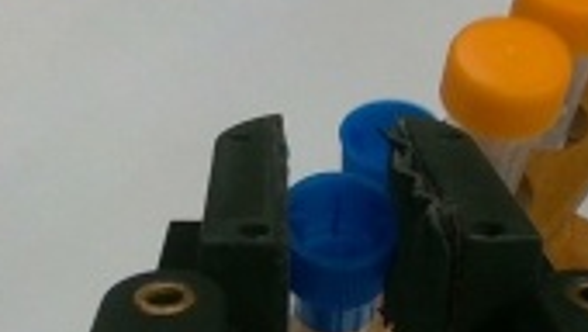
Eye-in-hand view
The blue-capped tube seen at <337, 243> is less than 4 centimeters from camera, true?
no

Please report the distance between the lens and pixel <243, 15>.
34.8 centimeters

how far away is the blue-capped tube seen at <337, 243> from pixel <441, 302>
1.7 centimeters

